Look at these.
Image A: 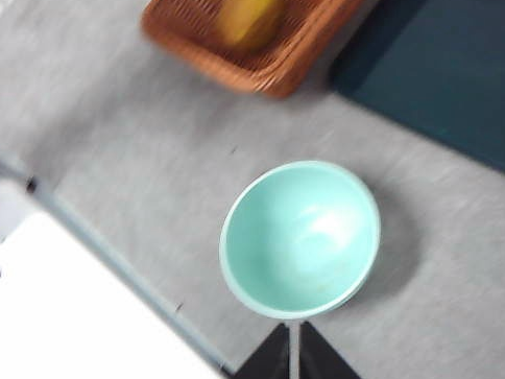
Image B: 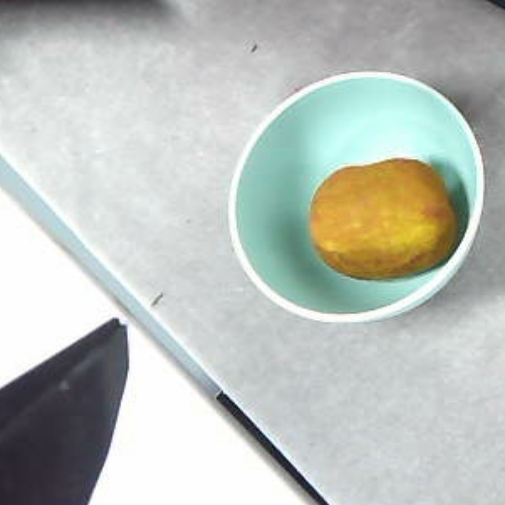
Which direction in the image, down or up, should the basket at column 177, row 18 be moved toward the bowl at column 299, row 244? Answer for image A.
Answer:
down
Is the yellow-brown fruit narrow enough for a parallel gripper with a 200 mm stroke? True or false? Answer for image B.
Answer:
true
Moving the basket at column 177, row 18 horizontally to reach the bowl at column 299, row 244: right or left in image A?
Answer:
right
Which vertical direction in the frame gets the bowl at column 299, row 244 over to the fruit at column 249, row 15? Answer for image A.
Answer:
up
